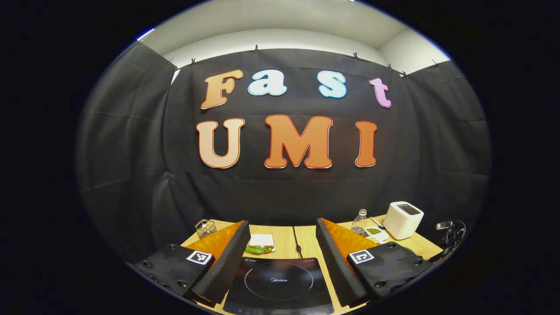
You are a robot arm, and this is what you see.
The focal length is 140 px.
- Please tell me whether the plate at <274, 249> or the point at <263, 194> is farther from the camera.
= point at <263, 194>
- Along the viewing direction, how far away is the point at <301, 123>? In centimeters, please. Number only.
= 67.1
- Estimate the real-world distance between the plate at <274, 249> and the point at <301, 123>. In centimeters, please. Number only.
= 67.3
- Say how far the point at <217, 125> is from the point at <221, 184>. In centimeters, please. Number only.
= 36.4
- Less than 120 cm between the lens and the point at <302, 143>? True or false?
= true
- how far away is the point at <217, 125> from the camera in this shot
In centimeters, please. Number only.
= 68.8
- Estimate how far from the lens the point at <261, 87> is. In centimeters, please. Number only.
= 68.3
